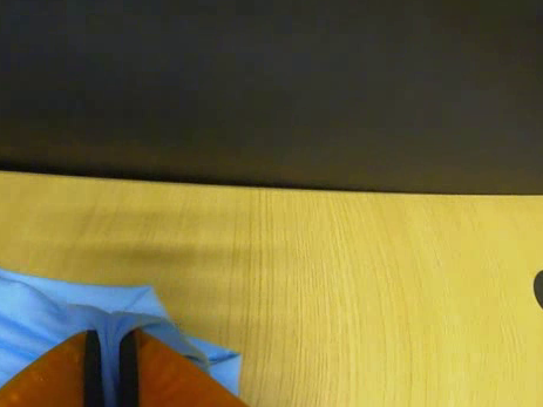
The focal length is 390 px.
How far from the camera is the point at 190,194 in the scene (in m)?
0.321

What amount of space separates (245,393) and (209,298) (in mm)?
80

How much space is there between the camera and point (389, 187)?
0.341m

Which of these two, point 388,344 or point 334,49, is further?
point 388,344

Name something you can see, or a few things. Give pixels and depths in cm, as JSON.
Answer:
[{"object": "wooden table", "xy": [385, 297], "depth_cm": 26.9}]

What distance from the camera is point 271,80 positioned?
224 mm

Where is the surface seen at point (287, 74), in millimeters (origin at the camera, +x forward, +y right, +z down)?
(220, 15, -87)

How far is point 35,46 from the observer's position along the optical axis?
0.584 ft

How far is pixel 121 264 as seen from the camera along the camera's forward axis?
25.8 centimetres

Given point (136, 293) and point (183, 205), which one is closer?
point (136, 293)

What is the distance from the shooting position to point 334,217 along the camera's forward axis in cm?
32.5

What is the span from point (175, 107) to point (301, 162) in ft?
0.365

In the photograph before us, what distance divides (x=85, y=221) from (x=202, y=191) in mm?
105

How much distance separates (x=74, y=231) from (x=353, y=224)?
23.4 cm

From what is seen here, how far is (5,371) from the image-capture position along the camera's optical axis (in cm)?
14.0

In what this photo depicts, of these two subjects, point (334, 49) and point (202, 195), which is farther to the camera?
point (202, 195)

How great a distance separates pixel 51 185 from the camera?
1.002 ft

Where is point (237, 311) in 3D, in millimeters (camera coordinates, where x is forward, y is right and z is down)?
(246, -18, 82)
